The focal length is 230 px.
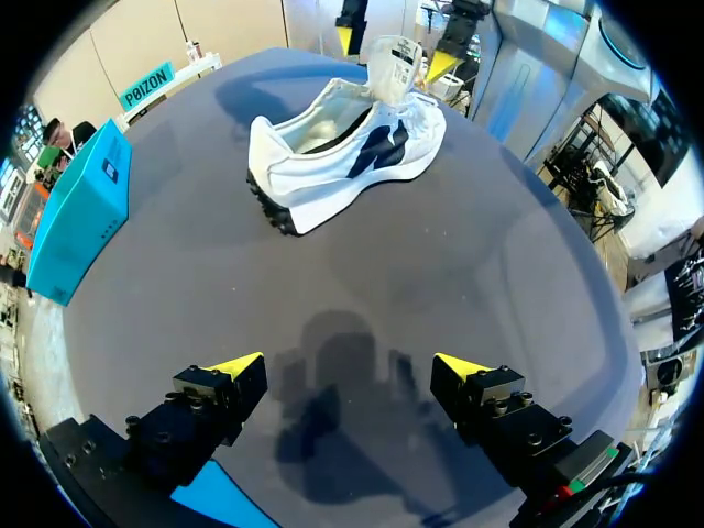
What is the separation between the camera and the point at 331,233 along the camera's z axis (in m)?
0.25

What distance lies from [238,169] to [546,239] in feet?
1.53

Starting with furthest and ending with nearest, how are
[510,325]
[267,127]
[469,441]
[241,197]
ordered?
[241,197], [510,325], [267,127], [469,441]

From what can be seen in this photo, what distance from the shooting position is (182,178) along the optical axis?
0.29 m

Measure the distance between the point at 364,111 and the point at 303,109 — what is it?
0.19 meters

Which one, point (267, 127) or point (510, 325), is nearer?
point (267, 127)

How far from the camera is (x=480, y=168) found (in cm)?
29.4

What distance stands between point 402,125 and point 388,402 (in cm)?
28.1

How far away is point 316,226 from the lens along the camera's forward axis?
24.5 centimetres

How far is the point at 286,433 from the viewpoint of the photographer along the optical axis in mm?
173

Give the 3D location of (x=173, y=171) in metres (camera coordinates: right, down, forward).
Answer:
(-0.320, -0.178, 0.303)

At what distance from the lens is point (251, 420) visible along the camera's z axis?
0.577ft

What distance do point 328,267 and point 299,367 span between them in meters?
0.10

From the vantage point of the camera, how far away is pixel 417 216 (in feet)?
0.85

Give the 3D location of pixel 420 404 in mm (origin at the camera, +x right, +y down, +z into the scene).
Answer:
(66, 126, 185)

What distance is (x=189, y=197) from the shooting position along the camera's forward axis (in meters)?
0.28

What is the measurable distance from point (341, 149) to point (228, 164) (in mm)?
219

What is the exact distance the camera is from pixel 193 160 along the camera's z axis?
30.9 centimetres

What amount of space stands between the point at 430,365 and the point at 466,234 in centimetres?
15.5

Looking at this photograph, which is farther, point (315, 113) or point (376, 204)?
point (376, 204)

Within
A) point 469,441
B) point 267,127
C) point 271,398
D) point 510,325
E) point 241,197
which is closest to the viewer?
point 469,441

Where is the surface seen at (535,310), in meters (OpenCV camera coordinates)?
(0.226, 0.050, 0.215)
